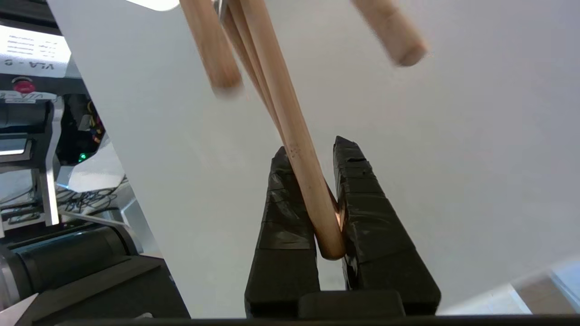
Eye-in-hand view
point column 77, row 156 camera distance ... 79.3 centimeters.
